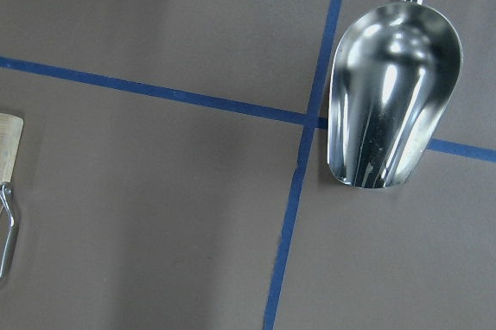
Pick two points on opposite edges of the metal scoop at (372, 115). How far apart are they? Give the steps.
Actual size ≈ 14.9 cm
Endpoints: (341, 181), (425, 6)
Apparent size = √((425 - 341)² + (181 - 6)²) = 194 px
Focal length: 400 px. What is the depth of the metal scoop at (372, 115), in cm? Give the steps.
Distance = focal length × actual size / apparent size = 400 × 14.9 / 194 = 30.7 cm
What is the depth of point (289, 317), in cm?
35.2
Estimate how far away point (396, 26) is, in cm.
31.7
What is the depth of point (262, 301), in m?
0.35
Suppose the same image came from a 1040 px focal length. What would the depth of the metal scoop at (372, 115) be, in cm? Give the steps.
Distance = focal length × actual size / apparent size = 1040 × 14.9 / 194 = 79.9 cm
